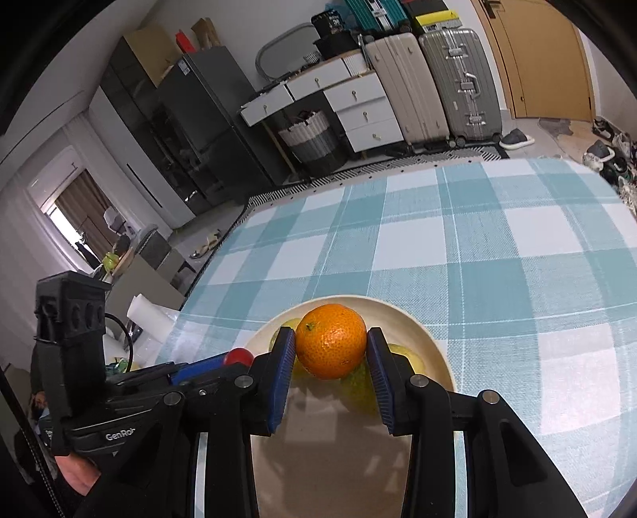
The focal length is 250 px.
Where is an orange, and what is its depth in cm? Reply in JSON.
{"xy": [333, 333], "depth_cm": 11.2}
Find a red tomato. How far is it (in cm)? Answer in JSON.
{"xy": [239, 355], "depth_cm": 17.6}
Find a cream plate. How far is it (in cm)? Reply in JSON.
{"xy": [330, 461], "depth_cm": 13.9}
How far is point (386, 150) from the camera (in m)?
1.453
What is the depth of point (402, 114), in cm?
117.9
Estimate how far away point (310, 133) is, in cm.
142.8
